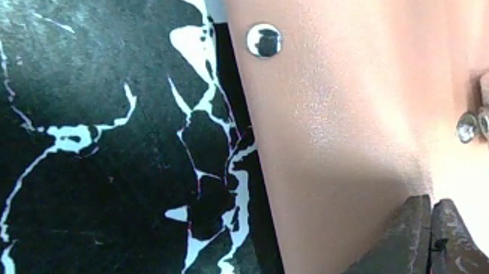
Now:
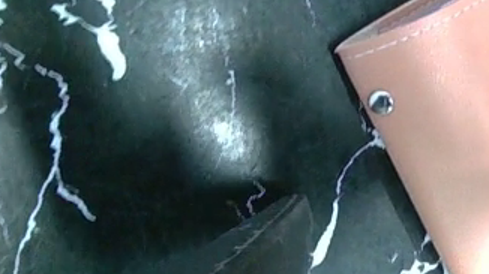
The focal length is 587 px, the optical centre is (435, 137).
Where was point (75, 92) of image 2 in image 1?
out of view
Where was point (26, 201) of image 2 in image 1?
out of view
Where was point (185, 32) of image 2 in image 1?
out of view
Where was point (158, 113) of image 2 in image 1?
out of view
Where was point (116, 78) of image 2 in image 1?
out of view
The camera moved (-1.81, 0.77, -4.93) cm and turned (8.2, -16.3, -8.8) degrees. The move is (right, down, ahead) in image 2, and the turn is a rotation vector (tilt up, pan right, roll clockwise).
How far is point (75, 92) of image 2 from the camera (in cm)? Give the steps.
In image 1: out of view, so can't triangulate
Estimated depth ≈ 12.2 cm
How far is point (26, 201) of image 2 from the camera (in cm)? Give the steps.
In image 1: out of view, so can't triangulate
Estimated depth ≈ 12.1 cm
